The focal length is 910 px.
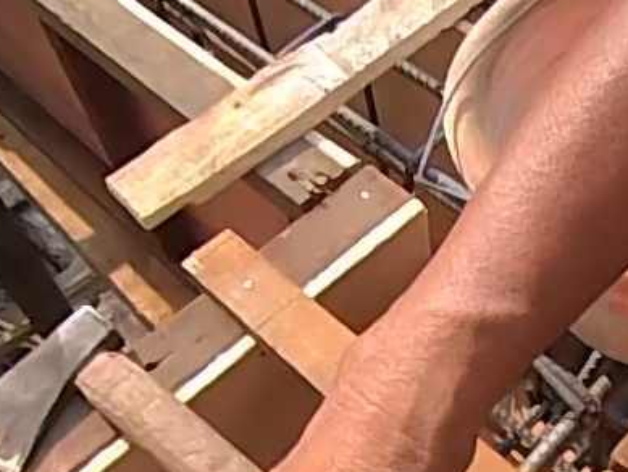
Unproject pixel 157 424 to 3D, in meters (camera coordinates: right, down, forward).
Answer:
(-0.084, 0.102, 0.509)

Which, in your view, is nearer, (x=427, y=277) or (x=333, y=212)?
(x=427, y=277)

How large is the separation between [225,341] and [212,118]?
0.17 metres

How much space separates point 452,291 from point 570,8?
289 millimetres

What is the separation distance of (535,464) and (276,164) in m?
0.27

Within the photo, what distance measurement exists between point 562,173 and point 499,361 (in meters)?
0.07

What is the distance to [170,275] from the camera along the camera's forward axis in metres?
1.10

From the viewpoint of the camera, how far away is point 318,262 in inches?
22.83

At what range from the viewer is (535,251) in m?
0.30

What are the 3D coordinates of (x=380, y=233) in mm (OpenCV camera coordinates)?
(43, -2, 588)

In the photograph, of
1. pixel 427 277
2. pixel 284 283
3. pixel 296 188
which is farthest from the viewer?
pixel 296 188

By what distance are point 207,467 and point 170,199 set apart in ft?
0.64

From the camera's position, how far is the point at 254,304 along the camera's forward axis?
55.2 centimetres

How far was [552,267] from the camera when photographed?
0.970ft

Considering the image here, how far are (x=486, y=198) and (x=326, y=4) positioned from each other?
1.826 ft

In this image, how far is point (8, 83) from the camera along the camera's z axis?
1.28 metres

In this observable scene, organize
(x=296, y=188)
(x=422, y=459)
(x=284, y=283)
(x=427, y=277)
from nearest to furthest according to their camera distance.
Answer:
1. (x=422, y=459)
2. (x=427, y=277)
3. (x=284, y=283)
4. (x=296, y=188)

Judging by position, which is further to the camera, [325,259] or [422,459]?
[325,259]

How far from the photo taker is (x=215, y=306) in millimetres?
564

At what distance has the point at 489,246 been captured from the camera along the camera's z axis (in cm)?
30.2

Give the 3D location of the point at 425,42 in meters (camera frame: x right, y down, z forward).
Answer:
(0.085, -0.146, 0.688)

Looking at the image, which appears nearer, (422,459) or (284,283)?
(422,459)

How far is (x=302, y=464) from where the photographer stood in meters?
0.31
